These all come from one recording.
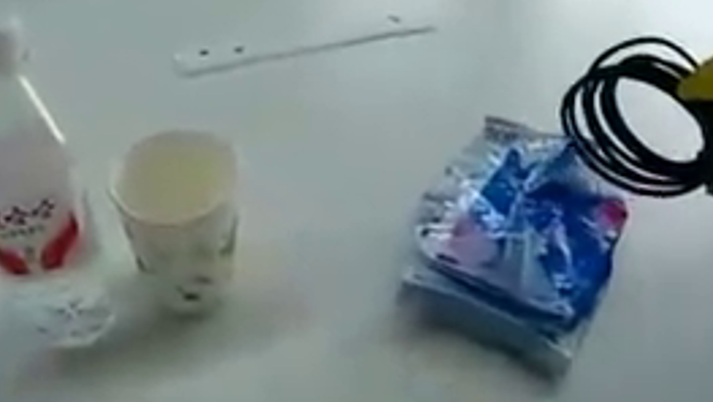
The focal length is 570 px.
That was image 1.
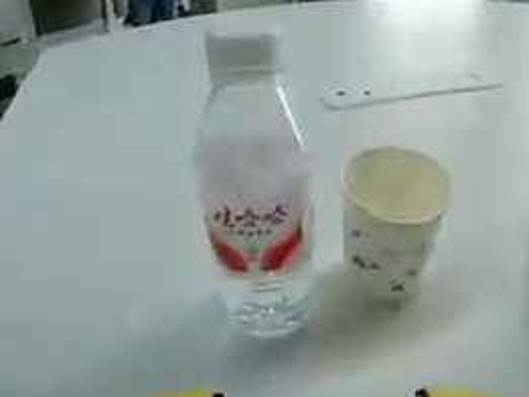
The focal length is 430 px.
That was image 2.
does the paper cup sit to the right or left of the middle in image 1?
left
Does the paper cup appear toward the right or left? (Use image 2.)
right
